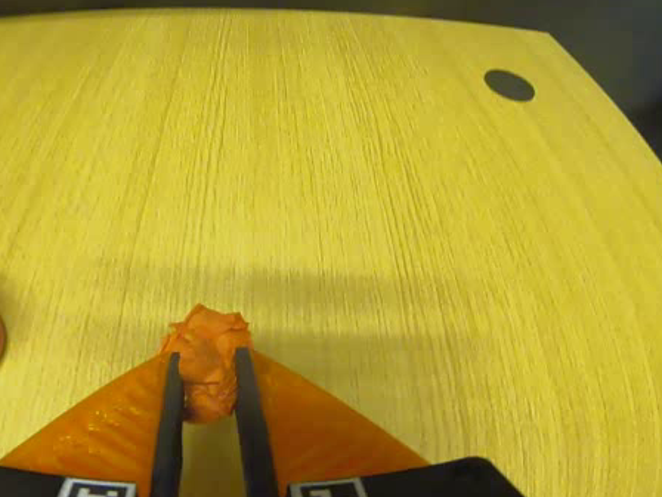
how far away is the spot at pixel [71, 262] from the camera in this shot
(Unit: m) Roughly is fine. Approximately 0.26 m
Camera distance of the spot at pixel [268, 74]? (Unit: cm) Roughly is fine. Approximately 41 cm
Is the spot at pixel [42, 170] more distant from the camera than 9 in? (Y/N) Y
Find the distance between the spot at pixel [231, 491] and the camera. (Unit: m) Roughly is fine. Approximately 0.20 m
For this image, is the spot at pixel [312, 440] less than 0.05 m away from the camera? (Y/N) N
